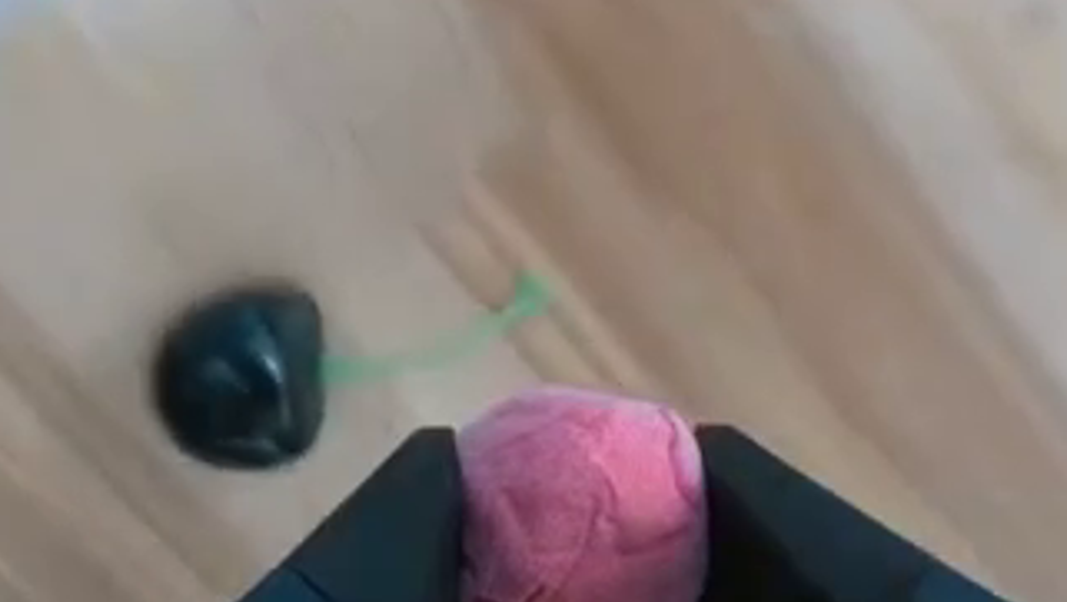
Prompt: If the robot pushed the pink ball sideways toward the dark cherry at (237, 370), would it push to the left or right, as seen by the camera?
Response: Left

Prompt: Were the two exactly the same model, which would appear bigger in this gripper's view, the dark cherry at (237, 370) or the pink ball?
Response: The pink ball

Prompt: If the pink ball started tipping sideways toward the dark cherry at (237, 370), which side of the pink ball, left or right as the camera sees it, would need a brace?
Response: Left

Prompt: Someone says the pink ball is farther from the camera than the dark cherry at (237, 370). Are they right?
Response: No

